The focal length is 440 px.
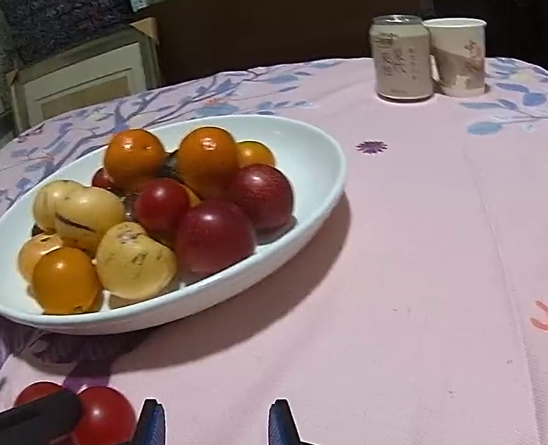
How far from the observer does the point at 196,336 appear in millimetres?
206

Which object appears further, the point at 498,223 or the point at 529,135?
the point at 529,135

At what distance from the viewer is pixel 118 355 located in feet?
0.665

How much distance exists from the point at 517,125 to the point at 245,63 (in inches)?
43.46

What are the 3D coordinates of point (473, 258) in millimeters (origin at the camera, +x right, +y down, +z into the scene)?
(110, 16, 221)

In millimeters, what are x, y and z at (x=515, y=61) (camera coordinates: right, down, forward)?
(360, -254, 550)

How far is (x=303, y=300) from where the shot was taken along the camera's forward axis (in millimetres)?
218

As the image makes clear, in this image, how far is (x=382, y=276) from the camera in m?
0.223

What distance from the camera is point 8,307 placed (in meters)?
0.192

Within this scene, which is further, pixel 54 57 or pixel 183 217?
pixel 54 57

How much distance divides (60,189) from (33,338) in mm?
93

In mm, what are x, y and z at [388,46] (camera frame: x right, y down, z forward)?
(123, -189, 426)

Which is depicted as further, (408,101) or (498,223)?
(408,101)

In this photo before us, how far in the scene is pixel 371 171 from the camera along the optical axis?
0.326 meters

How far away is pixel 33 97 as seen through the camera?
4.731ft

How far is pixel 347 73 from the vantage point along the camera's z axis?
559 millimetres

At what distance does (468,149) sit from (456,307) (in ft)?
0.626

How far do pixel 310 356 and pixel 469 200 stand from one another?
0.162m

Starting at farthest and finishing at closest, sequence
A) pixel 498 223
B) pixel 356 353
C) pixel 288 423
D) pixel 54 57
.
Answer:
pixel 54 57, pixel 498 223, pixel 356 353, pixel 288 423

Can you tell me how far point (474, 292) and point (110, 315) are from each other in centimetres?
17.2

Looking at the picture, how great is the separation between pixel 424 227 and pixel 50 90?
1562 millimetres

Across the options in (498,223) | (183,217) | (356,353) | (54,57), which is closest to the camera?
(356,353)

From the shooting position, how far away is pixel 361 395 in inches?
6.40
